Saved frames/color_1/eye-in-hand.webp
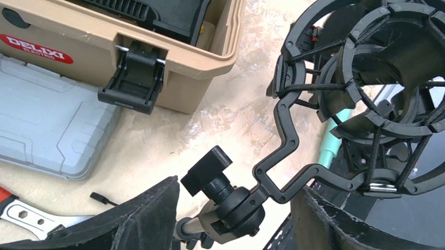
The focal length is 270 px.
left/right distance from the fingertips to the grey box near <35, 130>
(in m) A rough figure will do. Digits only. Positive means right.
-0.24
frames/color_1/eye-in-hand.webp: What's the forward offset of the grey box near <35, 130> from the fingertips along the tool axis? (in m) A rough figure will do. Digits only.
0.14
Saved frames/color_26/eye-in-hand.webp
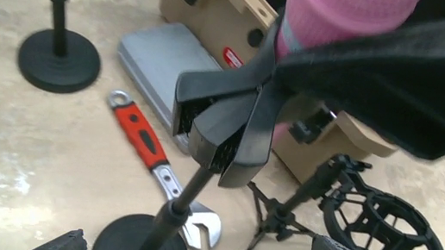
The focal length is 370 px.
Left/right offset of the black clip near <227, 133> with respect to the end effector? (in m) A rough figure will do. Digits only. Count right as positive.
0.01
